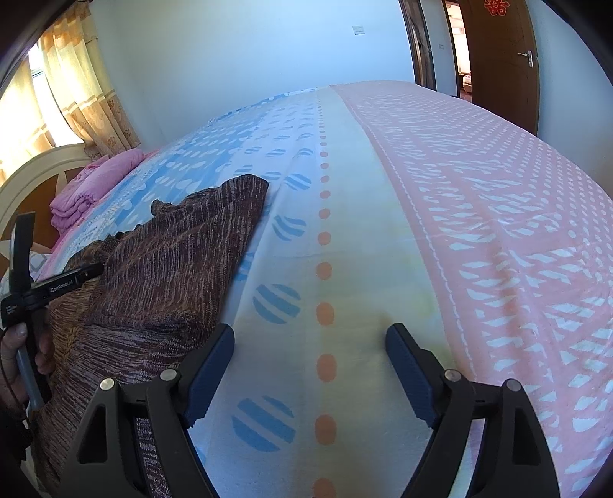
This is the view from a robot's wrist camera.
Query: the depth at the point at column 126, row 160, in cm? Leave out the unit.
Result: 91.0
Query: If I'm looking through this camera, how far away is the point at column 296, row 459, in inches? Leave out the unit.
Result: 3.1
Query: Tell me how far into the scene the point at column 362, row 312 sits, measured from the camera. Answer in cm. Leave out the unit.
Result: 12.4
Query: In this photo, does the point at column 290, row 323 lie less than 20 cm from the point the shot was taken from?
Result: yes
